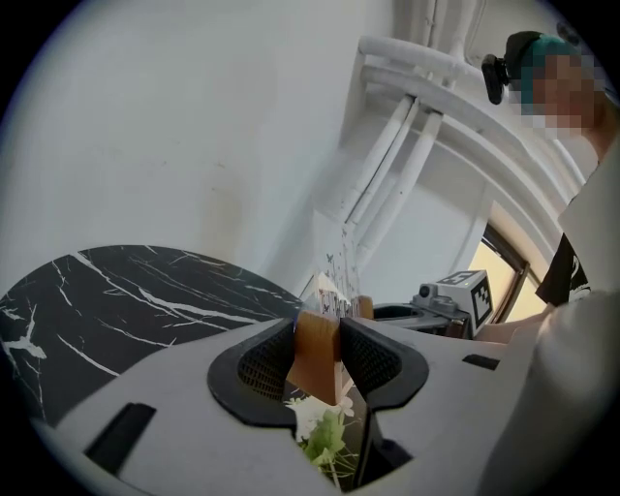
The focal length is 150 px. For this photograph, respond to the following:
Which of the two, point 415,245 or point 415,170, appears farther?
point 415,245

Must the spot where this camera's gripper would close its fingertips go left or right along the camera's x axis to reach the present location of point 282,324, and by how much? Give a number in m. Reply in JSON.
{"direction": "left", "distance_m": 0.029}

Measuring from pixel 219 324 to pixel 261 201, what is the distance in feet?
1.60

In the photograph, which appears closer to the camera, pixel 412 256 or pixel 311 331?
pixel 311 331

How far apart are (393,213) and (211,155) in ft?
2.34

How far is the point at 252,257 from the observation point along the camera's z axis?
72.8 centimetres

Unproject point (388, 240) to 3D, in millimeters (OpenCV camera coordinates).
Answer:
(449, -38, 796)

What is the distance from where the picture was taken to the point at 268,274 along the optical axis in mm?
940

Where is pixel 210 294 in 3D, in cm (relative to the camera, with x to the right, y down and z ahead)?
(-24.4, 11.5, 30.2)

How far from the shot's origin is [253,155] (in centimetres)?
43.2

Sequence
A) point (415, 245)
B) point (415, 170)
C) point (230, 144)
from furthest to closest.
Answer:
point (415, 245) > point (415, 170) > point (230, 144)

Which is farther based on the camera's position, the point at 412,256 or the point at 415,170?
the point at 412,256

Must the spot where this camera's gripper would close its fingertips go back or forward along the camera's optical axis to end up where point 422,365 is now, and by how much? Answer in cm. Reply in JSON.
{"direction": "back", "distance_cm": 6.8}

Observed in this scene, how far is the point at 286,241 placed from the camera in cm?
90.7

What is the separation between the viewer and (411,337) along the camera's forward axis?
0.213ft

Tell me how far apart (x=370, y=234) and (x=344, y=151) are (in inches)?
24.60

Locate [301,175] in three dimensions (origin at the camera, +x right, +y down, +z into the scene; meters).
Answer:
(-0.054, -0.375, 0.721)

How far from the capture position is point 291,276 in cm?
91.7

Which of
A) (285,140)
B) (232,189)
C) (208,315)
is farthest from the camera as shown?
(285,140)

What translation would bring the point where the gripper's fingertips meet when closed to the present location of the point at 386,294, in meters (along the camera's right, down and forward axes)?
(0.437, 0.229, 0.694)

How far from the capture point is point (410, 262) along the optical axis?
2.514 feet

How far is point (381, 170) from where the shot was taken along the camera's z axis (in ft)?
2.02

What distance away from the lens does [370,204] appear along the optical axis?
0.66 m

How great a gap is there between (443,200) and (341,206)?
2.232ft

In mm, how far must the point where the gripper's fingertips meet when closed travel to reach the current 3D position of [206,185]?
465

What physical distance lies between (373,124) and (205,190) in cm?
110.8

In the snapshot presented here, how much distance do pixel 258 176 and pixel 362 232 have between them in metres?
0.51
